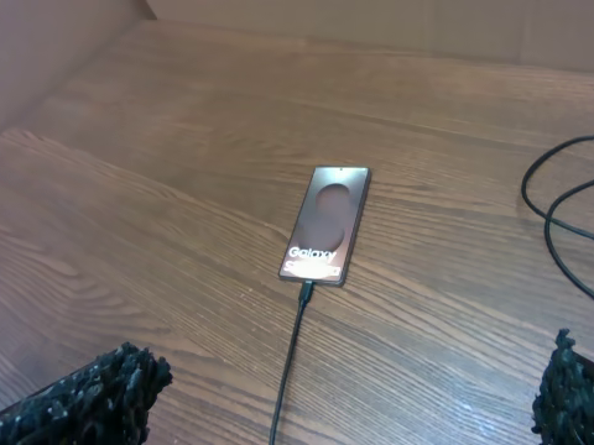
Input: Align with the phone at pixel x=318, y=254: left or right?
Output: Going by the photo, left.
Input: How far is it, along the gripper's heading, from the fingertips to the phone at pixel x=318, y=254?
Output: Looks like 13.0 in.
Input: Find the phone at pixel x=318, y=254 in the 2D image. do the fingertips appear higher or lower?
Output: In the 2D image, the fingertips appear lower than the phone at pixel x=318, y=254.
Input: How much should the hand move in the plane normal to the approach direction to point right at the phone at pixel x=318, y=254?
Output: It's 1.6 in left and 6.1 in down.
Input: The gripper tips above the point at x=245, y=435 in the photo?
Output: Yes.
